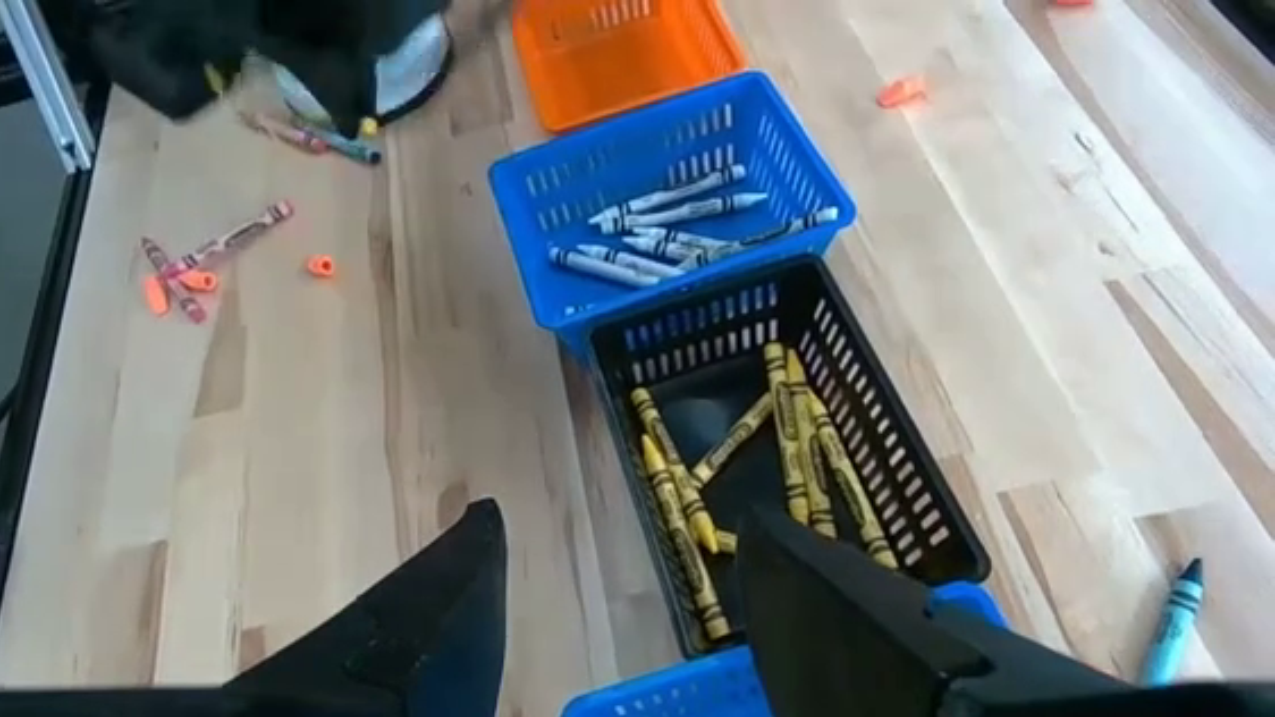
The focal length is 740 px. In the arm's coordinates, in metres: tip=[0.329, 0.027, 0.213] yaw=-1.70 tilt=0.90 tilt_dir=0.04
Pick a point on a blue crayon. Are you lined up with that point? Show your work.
Blue crayon: pixel (1180, 609)
Where the gripper would land if it went straight down: (698, 715)
Offset right in the image: about 0.187 m
Offset up in the image: about 0.037 m
Image right, in the arm's axes = (cos(yaw), sin(yaw)) = (cos(-1.70), sin(-1.70)) = (-0.129, -0.992)
Image up, in the arm's axes = (-sin(yaw), cos(yaw)) = (0.992, -0.129)
Move = offset right * image right + offset up * image up = 0.187 * (-0.129, -0.992) + 0.037 * (0.992, -0.129) = (0.013, -0.190) m
New position = tip + move = (0.329, 0.027) + (0.013, -0.190) = (0.342, -0.163) m
Length of the move = sqrt(0.013^2 + (-0.190)^2) = 0.190 m
Lined up (within 0.02 m)? 0.190 >= 0.02, so no
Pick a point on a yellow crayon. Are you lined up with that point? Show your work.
Yellow crayon: pixel (702, 591)
Where the gripper would land if it went straight down: (698, 715)
Offset right in the image: about 0.005 m
Offset up in the image: about 0.050 m
Image right, in the arm's axes = (cos(yaw), sin(yaw)) = (cos(-1.70), sin(-1.70)) = (-0.129, -0.992)
Image up, in the arm's axes = (-sin(yaw), cos(yaw)) = (0.992, -0.129)
Move = offset right * image right + offset up * image up = 0.005 * (-0.129, -0.992) + 0.050 * (0.992, -0.129) = (0.049, -0.011) m
New position = tip + move = (0.329, 0.027) + (0.049, -0.011) = (0.378, 0.016) m
Length of the move = sqrt(0.049^2 + (-0.011)^2) = 0.050 m
Lined up (within 0.02 m)? 0.050 >= 0.02, so no
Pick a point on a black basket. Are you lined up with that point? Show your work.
Black basket: pixel (677, 350)
Where the gripper would land if it went straight down: (698, 715)
Offset right in the image: about 0.003 m
Offset up in the image: about 0.164 m
Image right, in the arm's axes = (cos(yaw), sin(yaw)) = (cos(-1.70), sin(-1.70)) = (-0.129, -0.992)
Image up, in the arm's axes = (-sin(yaw), cos(yaw)) = (0.992, -0.129)
Move = offset right * image right + offset up * image up = 0.003 * (-0.129, -0.992) + 0.164 * (0.992, -0.129) = (0.162, -0.024) m
New position = tip + move = (0.329, 0.027) + (0.162, -0.024) = (0.491, 0.003) m
Length of the move = sqrt(0.162^2 + (-0.024)^2) = 0.164 m
Lined up (within 0.02 m)? 0.164 >= 0.02, so no
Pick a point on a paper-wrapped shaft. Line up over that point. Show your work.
Paper-wrapped shaft: pixel (722, 178)
Where the gripper would land if it went straight down: (698, 715)
Offset right in the image: about 0.037 m
Offset up in the image: about 0.282 m
Image right, in the arm's axes = (cos(yaw), sin(yaw)) = (cos(-1.70), sin(-1.70)) = (-0.129, -0.992)
Image up, in the arm's axes = (-sin(yaw), cos(yaw)) = (0.992, -0.129)
Move = offset right * image right + offset up * image up = 0.037 * (-0.129, -0.992) + 0.282 * (0.992, -0.129) = (0.275, -0.073) m
New position = tip + move = (0.329, 0.027) + (0.275, -0.073) = (0.604, -0.046) m
Length of the move = sqrt(0.275^2 + (-0.073)^2) = 0.285 m
Lined up already (within 0.02 m)? 0.285 >= 0.02, so no
